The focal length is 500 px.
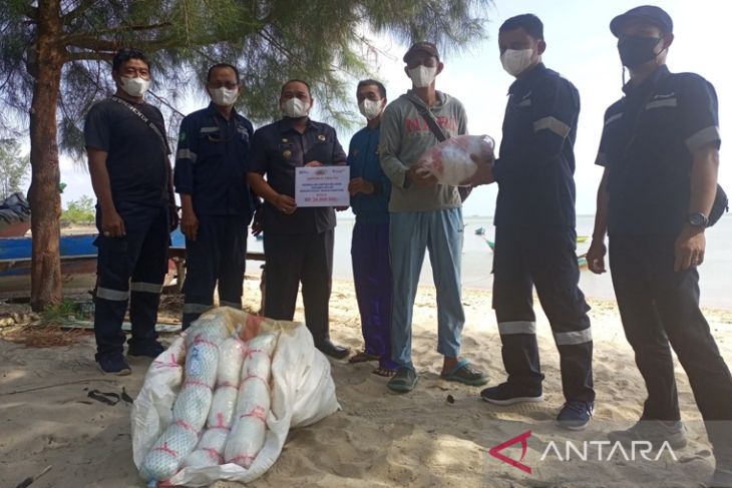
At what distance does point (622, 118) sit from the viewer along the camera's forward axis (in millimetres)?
2170

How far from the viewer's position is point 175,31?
388 cm

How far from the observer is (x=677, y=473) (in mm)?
1848

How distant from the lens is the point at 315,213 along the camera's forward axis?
123 inches

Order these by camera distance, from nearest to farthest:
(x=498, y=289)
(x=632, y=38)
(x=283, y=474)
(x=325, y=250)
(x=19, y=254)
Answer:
(x=283, y=474) < (x=632, y=38) < (x=498, y=289) < (x=325, y=250) < (x=19, y=254)

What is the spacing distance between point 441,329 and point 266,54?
3403 mm

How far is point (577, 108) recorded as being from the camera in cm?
240

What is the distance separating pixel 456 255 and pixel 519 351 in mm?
616

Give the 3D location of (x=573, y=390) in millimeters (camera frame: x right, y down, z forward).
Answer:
(969, 685, 2361)

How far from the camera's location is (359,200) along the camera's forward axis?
317 centimetres

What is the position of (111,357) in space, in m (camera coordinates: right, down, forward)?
(-1.43, 0.64, 2.84)

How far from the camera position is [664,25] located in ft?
6.76

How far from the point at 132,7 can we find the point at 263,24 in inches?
40.9

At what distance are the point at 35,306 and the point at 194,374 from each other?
10.7ft

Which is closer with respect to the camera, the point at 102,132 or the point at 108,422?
the point at 108,422

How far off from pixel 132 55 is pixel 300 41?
6.68ft

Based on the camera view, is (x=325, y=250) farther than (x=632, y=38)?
Yes

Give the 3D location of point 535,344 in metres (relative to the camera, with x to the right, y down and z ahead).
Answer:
(0.88, 0.52, 2.62)

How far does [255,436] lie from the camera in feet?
5.86

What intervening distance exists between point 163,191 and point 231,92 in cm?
73

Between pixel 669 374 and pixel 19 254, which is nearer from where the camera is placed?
pixel 669 374

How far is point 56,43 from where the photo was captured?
13.8 ft

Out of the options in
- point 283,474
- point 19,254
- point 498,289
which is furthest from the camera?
point 19,254
